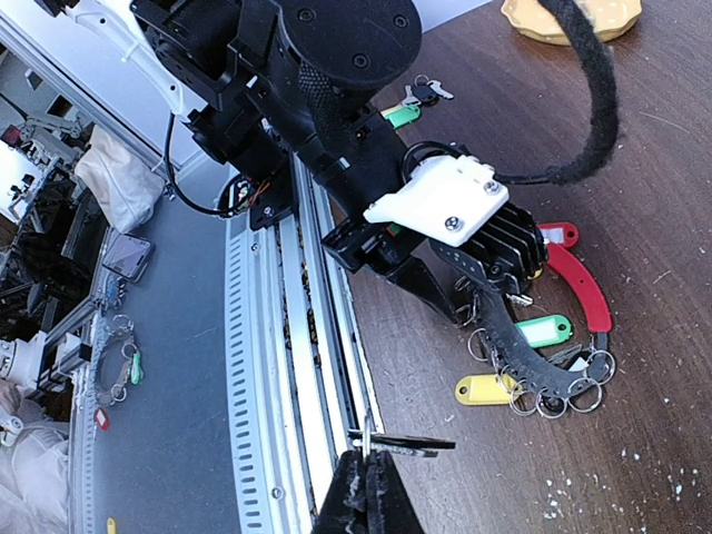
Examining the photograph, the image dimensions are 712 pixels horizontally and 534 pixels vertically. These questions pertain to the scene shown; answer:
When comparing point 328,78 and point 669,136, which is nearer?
point 328,78

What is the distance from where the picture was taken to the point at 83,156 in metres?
0.585

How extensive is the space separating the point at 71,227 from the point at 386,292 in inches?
158.82

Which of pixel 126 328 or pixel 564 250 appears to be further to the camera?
pixel 126 328

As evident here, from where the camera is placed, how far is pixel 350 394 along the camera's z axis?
300 millimetres

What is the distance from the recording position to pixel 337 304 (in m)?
0.348

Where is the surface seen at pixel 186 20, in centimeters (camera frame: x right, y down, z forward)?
(-9.4, -13.2, 16.0)

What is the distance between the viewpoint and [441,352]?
28.0 cm

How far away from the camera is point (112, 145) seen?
59.2 centimetres

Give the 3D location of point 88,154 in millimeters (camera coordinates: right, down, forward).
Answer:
(-534, -215, 587)

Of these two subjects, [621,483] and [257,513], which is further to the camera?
[257,513]

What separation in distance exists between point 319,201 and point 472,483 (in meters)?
0.324

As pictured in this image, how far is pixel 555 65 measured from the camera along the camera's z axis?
354 mm

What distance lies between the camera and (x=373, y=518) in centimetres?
6.5

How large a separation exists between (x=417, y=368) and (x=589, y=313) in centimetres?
13.5

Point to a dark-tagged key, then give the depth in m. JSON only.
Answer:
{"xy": [417, 444], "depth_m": 0.096}

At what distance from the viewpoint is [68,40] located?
1.381ft

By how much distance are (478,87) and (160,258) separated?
20.85 inches
